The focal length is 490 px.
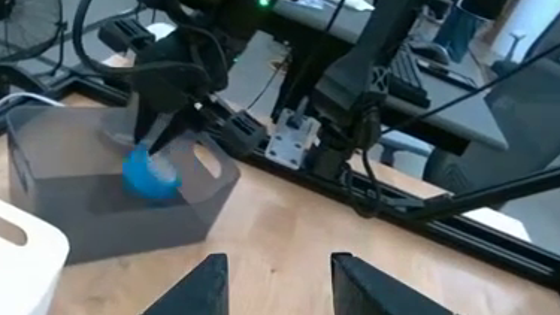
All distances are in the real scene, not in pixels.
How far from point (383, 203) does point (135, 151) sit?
33.7 cm

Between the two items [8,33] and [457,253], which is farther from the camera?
[8,33]

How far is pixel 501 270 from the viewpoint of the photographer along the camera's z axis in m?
0.665

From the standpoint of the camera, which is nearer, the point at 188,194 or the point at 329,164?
the point at 188,194

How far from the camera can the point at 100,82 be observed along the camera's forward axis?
66.6 cm

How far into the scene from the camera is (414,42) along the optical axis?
1.397 m

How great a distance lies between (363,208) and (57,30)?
2.158m

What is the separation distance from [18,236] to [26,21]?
2314mm

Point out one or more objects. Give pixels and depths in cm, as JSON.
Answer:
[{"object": "blue roll", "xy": [151, 172], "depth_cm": 49.6}]

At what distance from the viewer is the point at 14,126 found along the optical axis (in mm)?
430

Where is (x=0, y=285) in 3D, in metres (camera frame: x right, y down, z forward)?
(-0.182, 0.083, 0.294)

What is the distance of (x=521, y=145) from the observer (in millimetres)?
1260

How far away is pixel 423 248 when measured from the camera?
0.641m

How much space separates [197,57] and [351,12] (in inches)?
24.62

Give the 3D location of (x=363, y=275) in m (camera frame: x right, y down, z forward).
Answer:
(0.016, 0.023, 0.093)

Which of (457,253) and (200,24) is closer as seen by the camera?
(200,24)

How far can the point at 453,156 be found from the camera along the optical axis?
101.9cm

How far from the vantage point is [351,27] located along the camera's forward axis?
89.6 centimetres
